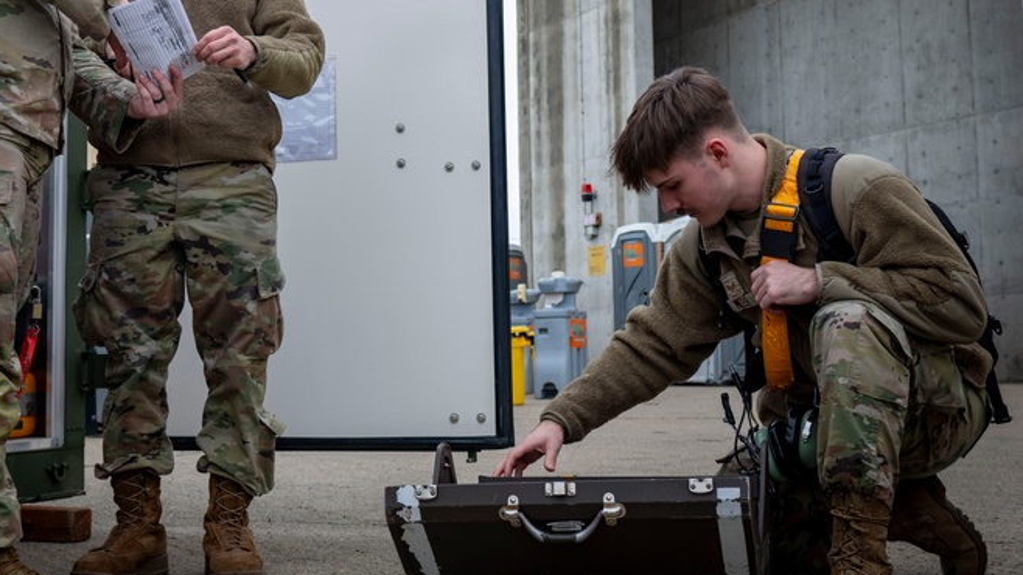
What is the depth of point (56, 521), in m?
3.55
